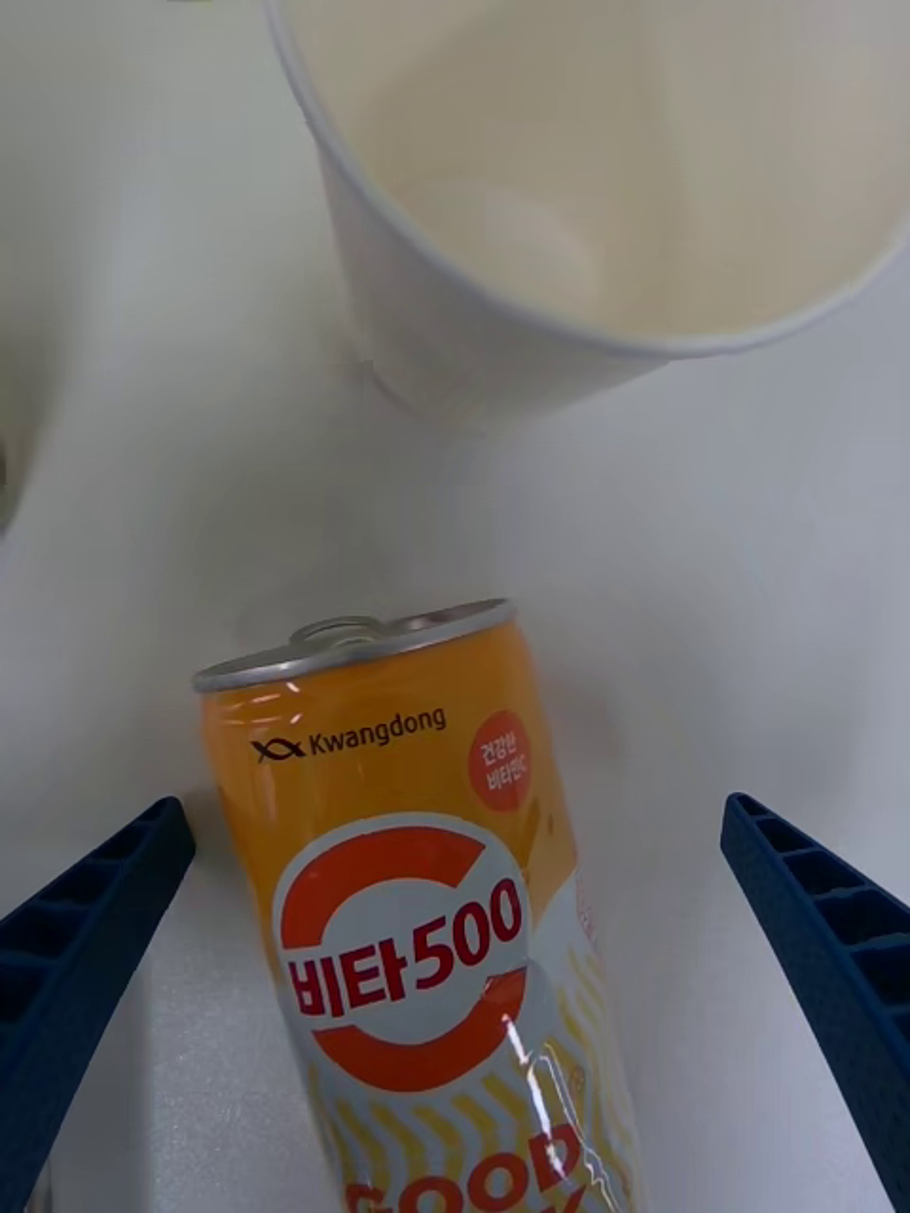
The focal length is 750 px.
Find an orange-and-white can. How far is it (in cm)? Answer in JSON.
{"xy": [406, 844], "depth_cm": 9.5}
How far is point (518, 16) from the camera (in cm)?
10.7
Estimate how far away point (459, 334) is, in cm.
8.2
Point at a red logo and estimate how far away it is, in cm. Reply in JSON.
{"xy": [368, 944], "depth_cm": 9.5}
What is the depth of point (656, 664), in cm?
15.7
